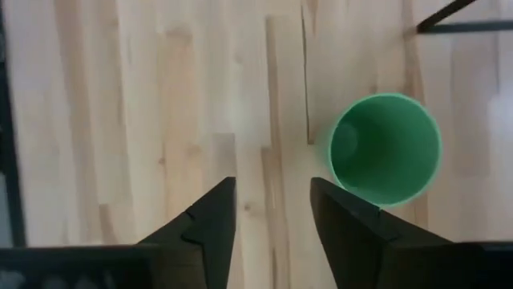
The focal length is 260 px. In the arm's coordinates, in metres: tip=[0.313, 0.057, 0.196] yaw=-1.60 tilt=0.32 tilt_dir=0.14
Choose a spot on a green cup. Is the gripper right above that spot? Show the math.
Green cup: pixel (386, 148)
Spot straight below the gripper: (273, 150)
Gap right in the image ≈ 0.117 m
Gap up in the image ≈ 0.006 m
Image right, in the arm's axes = (cos(yaw), sin(yaw)) = (cos(-1.60), sin(-1.60)) = (-0.029, -1.000)
Image up, in the arm's axes = (-sin(yaw), cos(yaw)) = (1.000, -0.029)
Move = gap right × image right + gap up × image up = 0.117 × (-0.029, -1.000) + 0.006 × (1.000, -0.029) = (0.003, -0.117) m
Goal = tip + move = (0.313, 0.057) + (0.003, -0.117) = (0.316, -0.060) m
Length of the move = √(0.003² + (-0.117)²) = 0.117 m
Lined up (within 0.02 m)? 0.117 ≥ 0.02, so no
